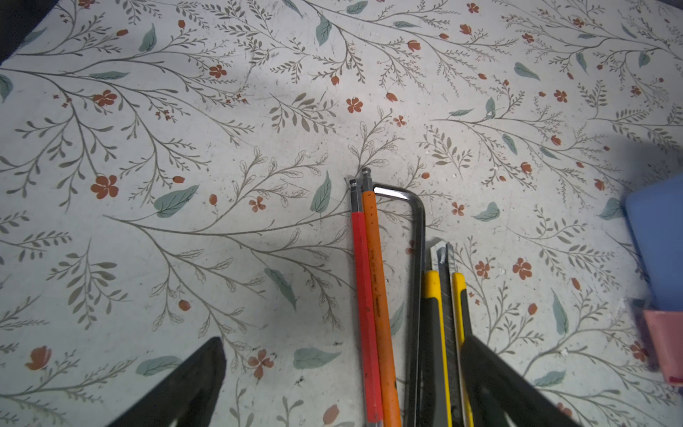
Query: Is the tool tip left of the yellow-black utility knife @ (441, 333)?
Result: yes
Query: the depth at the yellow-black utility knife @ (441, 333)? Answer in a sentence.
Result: Along the camera's viewing axis, the yellow-black utility knife @ (441, 333) is 164 mm out.
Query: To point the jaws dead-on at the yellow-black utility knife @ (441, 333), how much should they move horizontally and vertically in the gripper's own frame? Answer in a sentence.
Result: To line the gripper up with the yellow-black utility knife @ (441, 333) in its own frame, it should move 69 mm right and 54 mm down.
